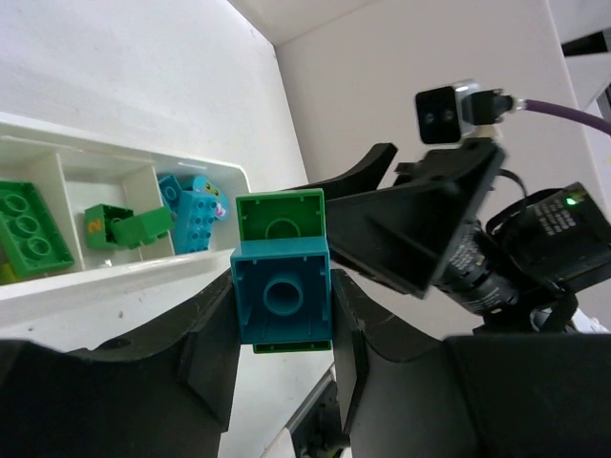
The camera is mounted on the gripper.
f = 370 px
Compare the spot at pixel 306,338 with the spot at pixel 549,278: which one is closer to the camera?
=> spot at pixel 306,338
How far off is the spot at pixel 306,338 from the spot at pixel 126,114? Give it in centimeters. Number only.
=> 33.8
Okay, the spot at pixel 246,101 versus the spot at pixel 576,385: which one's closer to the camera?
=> spot at pixel 576,385
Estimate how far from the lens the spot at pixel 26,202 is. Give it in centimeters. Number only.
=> 23.3
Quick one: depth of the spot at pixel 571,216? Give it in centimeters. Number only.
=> 23.7
